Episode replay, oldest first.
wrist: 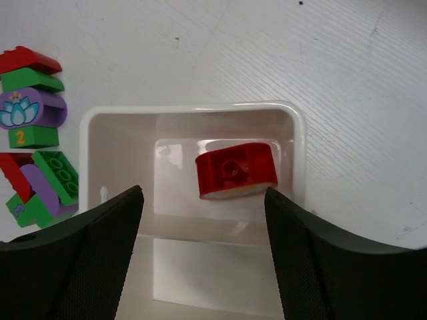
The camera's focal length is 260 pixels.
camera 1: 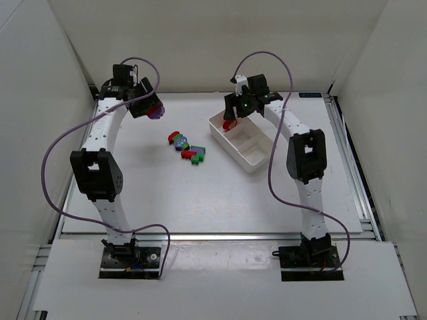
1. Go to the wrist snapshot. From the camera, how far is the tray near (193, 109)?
15.4 cm
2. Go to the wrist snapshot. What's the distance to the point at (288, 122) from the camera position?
14.9 cm
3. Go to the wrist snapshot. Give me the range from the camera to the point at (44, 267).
6.5 cm
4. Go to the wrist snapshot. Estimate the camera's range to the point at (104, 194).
18.9 cm
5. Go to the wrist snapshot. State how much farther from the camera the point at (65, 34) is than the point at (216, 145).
3.9 cm
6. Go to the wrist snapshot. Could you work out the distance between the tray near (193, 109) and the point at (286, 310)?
11.2 cm
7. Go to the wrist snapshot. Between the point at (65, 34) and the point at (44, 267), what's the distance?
30.0 cm
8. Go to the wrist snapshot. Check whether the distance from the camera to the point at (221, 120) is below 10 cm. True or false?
false
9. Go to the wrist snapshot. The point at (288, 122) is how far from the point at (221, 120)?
4.4 cm
